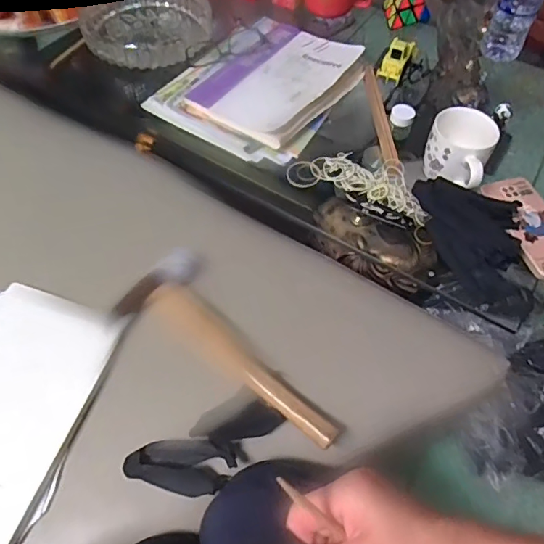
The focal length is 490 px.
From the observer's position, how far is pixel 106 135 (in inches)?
39.74

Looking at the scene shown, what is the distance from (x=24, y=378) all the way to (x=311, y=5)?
78.6 cm

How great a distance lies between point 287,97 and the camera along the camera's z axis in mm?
724

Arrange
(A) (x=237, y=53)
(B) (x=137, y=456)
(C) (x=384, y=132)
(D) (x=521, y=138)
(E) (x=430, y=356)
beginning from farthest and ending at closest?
1. (D) (x=521, y=138)
2. (A) (x=237, y=53)
3. (C) (x=384, y=132)
4. (E) (x=430, y=356)
5. (B) (x=137, y=456)

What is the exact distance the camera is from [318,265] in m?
0.654

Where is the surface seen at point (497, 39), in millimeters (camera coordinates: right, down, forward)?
(405, -417, 872)

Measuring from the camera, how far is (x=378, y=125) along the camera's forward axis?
0.733 metres

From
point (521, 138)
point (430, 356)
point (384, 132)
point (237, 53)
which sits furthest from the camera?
point (521, 138)

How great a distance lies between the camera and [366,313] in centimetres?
63.1

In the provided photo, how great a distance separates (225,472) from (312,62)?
2.047ft

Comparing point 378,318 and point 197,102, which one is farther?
point 197,102

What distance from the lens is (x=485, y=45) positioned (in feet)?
2.949

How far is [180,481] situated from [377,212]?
0.404 metres

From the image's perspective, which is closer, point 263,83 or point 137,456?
point 137,456

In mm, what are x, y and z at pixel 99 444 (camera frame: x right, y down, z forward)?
(-181, 181, 509)

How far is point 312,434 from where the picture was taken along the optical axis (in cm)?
50.9

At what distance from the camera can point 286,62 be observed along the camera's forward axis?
0.784m

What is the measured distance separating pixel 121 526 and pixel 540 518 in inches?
28.49

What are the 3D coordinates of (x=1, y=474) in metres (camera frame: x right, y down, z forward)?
(-0.277, 0.207, 0.499)

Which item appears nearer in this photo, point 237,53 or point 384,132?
point 384,132

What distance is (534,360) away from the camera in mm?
857

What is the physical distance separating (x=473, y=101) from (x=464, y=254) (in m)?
0.680

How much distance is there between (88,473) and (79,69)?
76.2 cm
